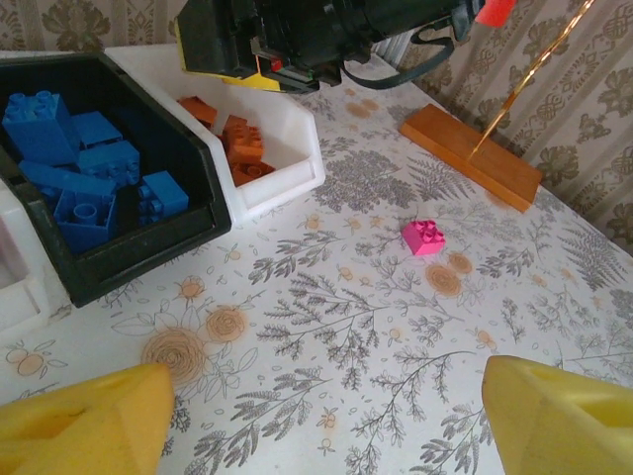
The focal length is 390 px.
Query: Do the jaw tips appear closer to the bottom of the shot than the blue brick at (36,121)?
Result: Yes.
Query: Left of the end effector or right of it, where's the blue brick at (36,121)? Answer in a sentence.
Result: The lateral correction needed for the blue brick at (36,121) is to the left.
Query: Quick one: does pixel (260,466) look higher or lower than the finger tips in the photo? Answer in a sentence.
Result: Pixel (260,466) is lower in the photo.
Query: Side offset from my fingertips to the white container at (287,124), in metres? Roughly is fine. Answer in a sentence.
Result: Laterally, the white container at (287,124) lies away from the gripper tips by 0.03 m to the left.
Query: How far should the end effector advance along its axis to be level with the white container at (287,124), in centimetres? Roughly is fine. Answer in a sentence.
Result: Projected onto the approach axis, the distance from the fingertips to the white container at (287,124) comes to 31 cm.
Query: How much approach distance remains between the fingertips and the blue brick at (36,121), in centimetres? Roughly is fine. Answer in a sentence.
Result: Moving straight along its axis, the tool tip reaches the level of the blue brick at (36,121) after 19 cm.
